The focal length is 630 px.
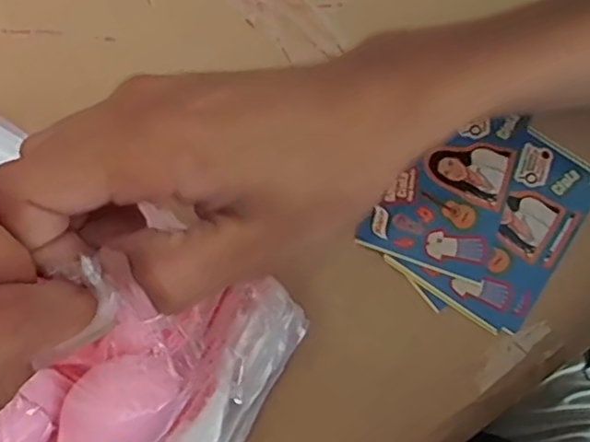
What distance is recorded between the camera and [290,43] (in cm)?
31.5

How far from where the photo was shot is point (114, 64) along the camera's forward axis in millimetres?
305

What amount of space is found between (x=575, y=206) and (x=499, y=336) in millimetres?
74

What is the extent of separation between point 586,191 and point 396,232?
0.314 ft

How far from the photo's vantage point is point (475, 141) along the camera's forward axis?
0.988 ft

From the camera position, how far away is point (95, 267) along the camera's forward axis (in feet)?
0.608

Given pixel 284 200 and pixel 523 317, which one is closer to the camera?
pixel 284 200

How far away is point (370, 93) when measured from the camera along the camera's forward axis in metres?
0.198

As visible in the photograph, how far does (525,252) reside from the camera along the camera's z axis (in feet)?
0.962

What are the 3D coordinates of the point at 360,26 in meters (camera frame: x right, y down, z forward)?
(0.033, -0.097, 0.316)

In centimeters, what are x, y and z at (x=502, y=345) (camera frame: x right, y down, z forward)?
(9.4, 5.7, 28.6)

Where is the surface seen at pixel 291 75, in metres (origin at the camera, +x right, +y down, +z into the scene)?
(-0.001, -0.046, 0.200)

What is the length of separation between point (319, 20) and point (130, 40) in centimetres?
9.3

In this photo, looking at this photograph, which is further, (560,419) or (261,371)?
(560,419)

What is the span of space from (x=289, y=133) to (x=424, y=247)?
0.133 m

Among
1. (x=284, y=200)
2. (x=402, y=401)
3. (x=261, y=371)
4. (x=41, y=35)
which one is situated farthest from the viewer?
(x=41, y=35)

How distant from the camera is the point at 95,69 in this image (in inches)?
11.98

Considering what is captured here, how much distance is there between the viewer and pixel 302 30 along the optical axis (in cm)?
31.6

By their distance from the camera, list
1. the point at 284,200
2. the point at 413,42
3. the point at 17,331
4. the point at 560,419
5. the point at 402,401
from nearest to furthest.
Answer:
1. the point at 17,331
2. the point at 284,200
3. the point at 413,42
4. the point at 402,401
5. the point at 560,419

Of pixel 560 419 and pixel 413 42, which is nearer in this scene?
pixel 413 42

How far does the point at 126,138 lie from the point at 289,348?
12.8 centimetres

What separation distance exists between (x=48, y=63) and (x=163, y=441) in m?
0.186

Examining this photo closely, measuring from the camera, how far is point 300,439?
0.270 m
